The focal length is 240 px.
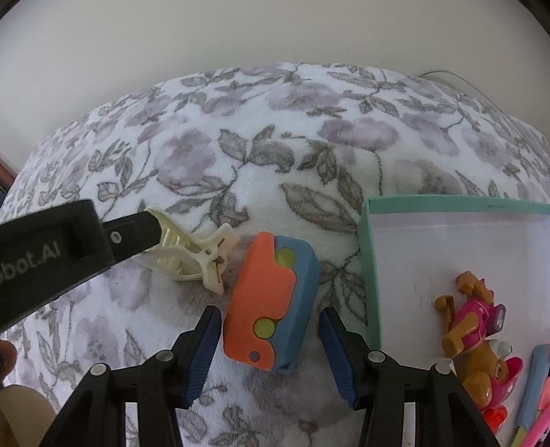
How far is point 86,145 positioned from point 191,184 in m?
0.27

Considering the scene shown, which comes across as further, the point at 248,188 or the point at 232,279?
the point at 248,188

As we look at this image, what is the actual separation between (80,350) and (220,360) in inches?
5.25

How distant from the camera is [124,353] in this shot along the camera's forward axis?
12.2cm

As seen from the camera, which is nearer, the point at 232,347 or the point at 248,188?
the point at 232,347

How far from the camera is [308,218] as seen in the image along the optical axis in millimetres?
153

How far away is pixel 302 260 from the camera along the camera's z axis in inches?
4.75

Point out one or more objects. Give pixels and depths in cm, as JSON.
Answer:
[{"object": "block toy", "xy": [270, 305], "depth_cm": 11.1}, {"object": "blanket", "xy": [283, 140], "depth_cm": 18.2}]

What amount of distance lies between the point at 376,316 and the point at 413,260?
0.05 metres

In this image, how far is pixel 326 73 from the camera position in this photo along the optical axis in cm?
24.6

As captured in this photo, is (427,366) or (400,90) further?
(400,90)

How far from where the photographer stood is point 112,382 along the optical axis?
0.168 feet

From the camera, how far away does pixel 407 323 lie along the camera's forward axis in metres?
0.11

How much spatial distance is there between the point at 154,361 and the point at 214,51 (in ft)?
1.30

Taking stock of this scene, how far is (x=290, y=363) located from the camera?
0.336 feet

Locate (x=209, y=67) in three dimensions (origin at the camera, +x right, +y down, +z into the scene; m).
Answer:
(-0.102, -0.258, 0.311)

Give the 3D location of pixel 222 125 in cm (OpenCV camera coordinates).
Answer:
(-5.1, -9.8, 21.5)

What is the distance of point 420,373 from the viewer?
0.194 ft
